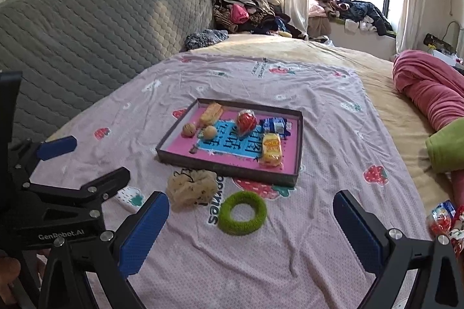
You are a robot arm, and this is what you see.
**Held at the same distance in front of a wrist camera, which would block more of the view, the yellow snack pack or the tray at <228, 156>?**
The tray.

**Suppose the length of the yellow snack pack minus the length of the tray at <228, 156> came out above zero. Must something have gone wrong?**
Yes.

